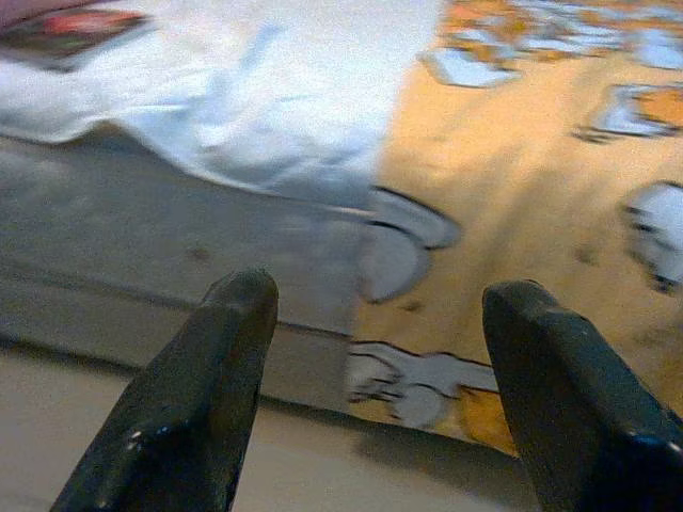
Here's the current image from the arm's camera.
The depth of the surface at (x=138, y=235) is 623 mm.
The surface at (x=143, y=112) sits 520 mm from the camera.
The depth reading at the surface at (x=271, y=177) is 521 mm.
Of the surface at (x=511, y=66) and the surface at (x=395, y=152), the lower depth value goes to the surface at (x=395, y=152).
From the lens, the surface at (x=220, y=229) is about 581 mm away.
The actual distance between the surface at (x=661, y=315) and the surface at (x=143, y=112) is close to 633 mm.
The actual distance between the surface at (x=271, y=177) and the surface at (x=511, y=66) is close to 374 mm.
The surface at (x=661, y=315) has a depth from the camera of 470 mm.
